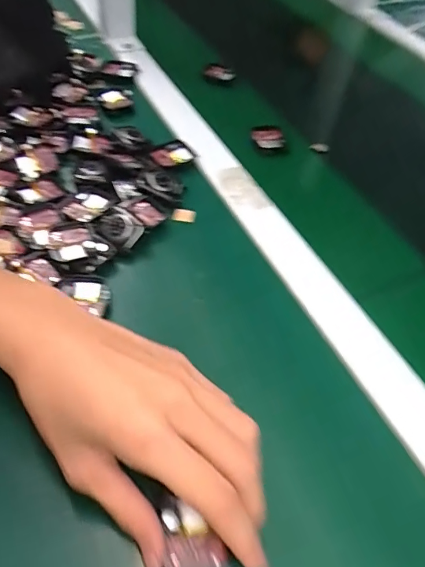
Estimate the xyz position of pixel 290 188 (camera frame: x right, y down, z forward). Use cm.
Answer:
(17.5, -21.4, 101.8)

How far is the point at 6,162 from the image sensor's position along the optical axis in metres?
0.43

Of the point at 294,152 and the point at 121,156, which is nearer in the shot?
the point at 121,156

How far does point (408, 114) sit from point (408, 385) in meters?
0.82

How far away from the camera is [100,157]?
441 mm

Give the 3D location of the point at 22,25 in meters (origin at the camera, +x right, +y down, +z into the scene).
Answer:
(-0.261, -0.356, 0.603)

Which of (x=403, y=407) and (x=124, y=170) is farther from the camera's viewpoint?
(x=124, y=170)

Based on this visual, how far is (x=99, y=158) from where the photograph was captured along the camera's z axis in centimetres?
43.9

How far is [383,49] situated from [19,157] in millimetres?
767

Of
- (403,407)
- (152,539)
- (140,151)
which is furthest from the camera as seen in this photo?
(140,151)

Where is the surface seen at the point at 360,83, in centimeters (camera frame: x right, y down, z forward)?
(30.7, -41.6, 93.7)

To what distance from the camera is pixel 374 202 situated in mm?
1121

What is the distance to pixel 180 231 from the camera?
1.336ft

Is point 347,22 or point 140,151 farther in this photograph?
point 347,22

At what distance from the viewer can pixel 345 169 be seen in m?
1.07

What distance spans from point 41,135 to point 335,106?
0.72m

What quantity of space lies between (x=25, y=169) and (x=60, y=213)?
73 millimetres

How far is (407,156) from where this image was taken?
106.5cm

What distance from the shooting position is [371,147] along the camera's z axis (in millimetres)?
1053

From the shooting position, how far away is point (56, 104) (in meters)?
0.48

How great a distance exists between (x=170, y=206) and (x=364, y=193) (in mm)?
803

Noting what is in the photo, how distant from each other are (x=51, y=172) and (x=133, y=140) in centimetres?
8.9

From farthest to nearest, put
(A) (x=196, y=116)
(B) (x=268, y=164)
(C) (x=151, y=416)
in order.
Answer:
(B) (x=268, y=164) > (A) (x=196, y=116) > (C) (x=151, y=416)
